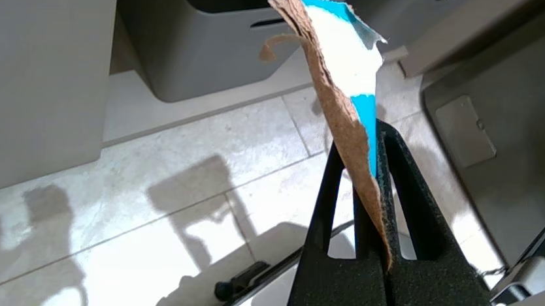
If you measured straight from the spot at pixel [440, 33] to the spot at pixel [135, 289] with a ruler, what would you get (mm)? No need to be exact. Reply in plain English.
The direct distance between the spot at pixel [440, 33] and the spot at pixel [135, 289] works out to 803 mm.

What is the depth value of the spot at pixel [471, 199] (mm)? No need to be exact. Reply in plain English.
The distance from the camera to the spot at pixel [471, 199] comes out to 1031 mm.

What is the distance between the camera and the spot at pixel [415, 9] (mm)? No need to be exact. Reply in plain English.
The spot at pixel [415, 9] sits 763 mm from the camera.

